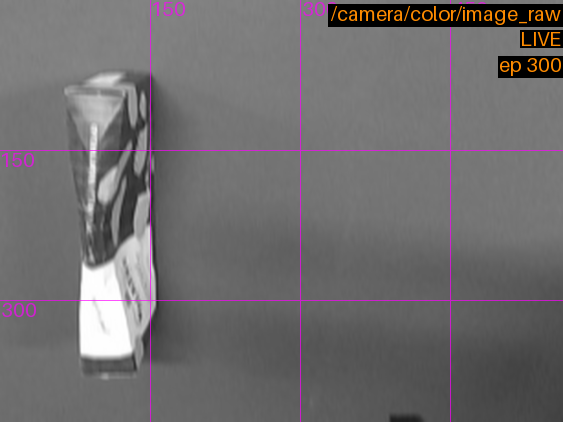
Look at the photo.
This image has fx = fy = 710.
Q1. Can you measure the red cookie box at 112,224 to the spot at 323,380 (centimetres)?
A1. about 25 cm

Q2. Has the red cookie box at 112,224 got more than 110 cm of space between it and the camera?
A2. no

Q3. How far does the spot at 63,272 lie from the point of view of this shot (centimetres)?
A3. about 60 cm

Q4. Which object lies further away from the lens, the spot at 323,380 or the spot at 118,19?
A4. the spot at 323,380

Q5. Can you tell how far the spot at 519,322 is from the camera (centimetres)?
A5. about 63 cm

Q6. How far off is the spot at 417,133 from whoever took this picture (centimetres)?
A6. about 58 cm

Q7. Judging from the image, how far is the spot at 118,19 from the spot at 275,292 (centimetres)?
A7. about 26 cm

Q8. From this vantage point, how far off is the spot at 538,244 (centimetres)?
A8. about 61 cm

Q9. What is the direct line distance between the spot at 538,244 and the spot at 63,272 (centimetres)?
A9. about 40 cm

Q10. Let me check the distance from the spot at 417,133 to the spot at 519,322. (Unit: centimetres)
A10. about 19 cm

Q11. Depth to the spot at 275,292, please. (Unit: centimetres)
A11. about 61 cm

